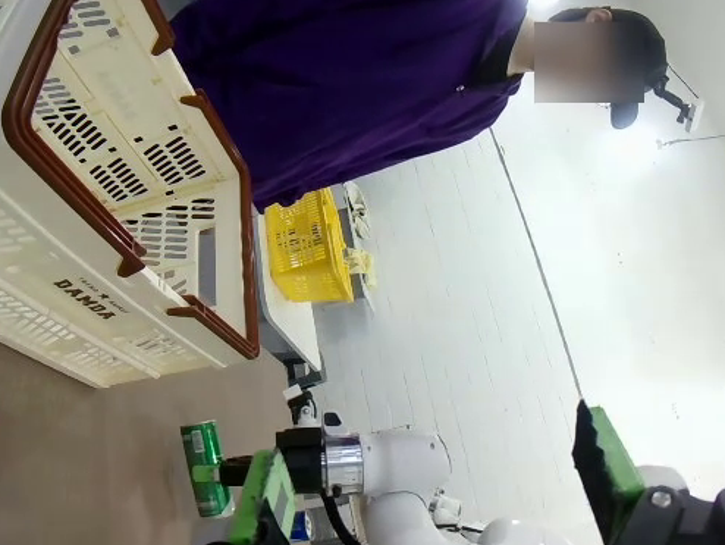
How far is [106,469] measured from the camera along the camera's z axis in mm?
525

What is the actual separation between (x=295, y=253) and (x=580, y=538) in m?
3.715

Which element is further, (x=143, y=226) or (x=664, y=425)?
(x=664, y=425)

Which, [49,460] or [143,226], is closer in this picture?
[49,460]

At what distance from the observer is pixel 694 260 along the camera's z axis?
4.204 m

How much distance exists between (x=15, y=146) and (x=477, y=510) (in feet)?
14.529

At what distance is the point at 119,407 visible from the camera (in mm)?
588

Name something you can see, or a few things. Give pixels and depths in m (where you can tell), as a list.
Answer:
- green can (203, 469): 0.664 m
- small yellow mesh basket (310, 246)

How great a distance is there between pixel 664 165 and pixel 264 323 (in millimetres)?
4722

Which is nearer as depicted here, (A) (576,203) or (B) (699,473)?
(B) (699,473)

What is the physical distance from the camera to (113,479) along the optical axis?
533 millimetres

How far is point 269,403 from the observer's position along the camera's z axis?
117.7 cm

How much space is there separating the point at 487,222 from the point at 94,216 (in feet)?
15.835

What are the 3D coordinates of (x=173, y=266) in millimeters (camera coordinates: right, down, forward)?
(-225, -9, 609)

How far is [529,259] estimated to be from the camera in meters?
4.668

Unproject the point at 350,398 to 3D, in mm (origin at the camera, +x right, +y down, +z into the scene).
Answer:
(-117, 1120, 4652)

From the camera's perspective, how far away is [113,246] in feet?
1.046

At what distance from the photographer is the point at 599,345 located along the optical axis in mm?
4203
